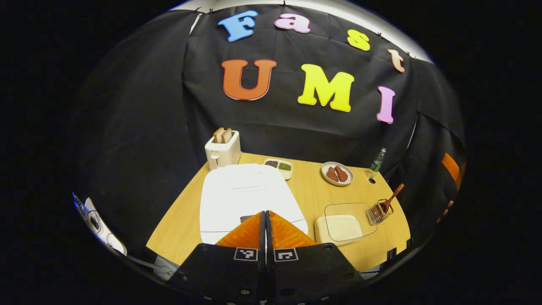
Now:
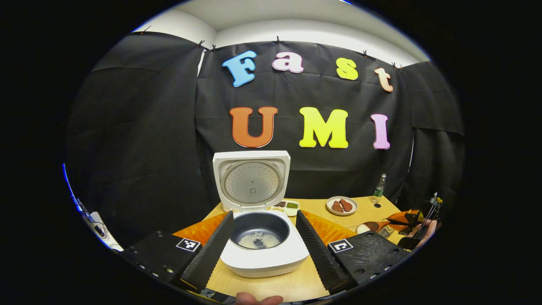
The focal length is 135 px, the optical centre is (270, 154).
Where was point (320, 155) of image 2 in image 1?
[319, 115]
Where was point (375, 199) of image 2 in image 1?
[370, 173]
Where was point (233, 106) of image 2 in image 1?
[226, 59]
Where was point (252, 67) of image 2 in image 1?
[252, 24]
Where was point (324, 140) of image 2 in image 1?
[325, 99]
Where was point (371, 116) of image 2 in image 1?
[379, 87]
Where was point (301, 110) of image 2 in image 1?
[303, 66]
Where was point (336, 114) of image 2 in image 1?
[342, 76]
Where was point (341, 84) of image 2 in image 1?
[351, 51]
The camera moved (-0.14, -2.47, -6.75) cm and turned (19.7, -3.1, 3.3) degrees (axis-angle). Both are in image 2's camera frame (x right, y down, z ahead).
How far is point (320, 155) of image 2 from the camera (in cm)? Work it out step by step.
Same point in image 1: (319, 115)
Lens distortion: too large to triangulate
Estimated depth ≈ 82.3 cm
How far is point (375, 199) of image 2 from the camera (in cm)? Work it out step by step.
Same point in image 1: (370, 173)
Lens distortion: too large to triangulate
Estimated depth ≈ 61.4 cm
